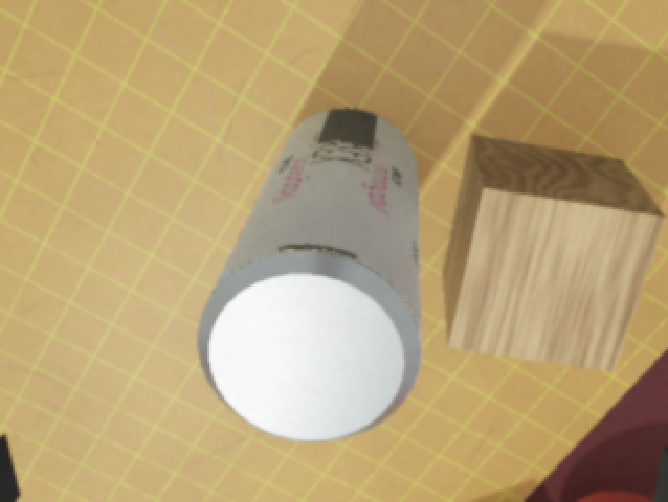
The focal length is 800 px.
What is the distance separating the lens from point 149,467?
0.376m

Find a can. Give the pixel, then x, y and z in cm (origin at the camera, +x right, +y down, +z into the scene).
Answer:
(321, 285), at (-0.3, 0.8, 17.7)

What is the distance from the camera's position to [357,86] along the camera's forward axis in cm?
29.3

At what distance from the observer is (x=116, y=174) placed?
31.6cm

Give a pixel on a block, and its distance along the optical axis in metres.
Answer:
[547,254], 0.250 metres

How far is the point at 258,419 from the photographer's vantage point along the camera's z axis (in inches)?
7.62

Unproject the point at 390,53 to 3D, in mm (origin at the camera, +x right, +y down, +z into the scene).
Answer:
(21, -71, 286)

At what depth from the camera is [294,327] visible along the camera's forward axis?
0.182 meters

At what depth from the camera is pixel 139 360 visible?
351 millimetres

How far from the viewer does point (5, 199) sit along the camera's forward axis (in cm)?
32.5

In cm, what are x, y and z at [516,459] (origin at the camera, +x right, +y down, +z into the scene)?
(8.3, 9.5, 35.7)

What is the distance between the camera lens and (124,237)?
32.7 cm
